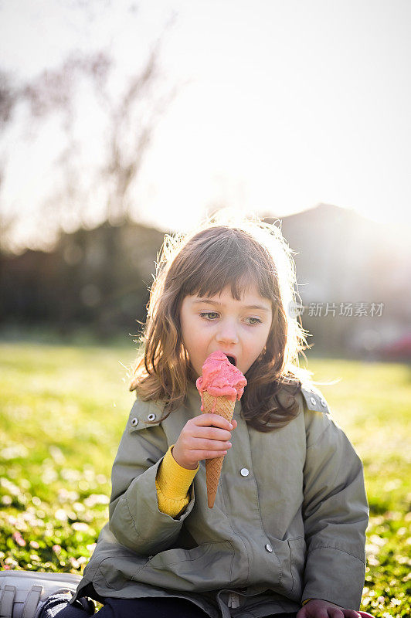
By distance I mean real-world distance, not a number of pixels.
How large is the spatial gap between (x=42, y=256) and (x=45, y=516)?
49.1ft

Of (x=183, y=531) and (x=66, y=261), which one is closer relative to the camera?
(x=183, y=531)

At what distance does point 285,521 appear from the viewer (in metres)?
2.04

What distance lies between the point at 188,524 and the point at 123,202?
13.3m

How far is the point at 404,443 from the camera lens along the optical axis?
6.17m

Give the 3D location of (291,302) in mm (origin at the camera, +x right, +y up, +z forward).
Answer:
(352, 27, 2352)

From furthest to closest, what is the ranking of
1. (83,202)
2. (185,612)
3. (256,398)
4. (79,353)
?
(83,202) > (79,353) > (256,398) > (185,612)

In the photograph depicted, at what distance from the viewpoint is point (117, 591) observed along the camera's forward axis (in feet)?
6.27

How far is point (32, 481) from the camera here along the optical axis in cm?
413

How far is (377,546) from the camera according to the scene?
3232 mm

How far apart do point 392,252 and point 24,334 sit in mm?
11100

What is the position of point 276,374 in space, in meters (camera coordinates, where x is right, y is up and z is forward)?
(0.28, -0.26, 2.26)

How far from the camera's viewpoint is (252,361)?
2.08 meters

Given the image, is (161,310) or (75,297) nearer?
(161,310)

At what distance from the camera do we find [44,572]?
2592 millimetres

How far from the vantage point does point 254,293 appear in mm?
2047

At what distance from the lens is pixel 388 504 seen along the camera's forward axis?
403 cm

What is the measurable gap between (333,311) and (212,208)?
3071 mm

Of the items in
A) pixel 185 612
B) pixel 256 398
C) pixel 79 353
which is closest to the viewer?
pixel 185 612

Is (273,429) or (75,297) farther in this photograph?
(75,297)

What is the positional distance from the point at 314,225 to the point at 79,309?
13.0 metres

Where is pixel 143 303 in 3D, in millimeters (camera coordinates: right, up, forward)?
(-1485, 120, 13750)

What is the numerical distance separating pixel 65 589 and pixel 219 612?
0.71m
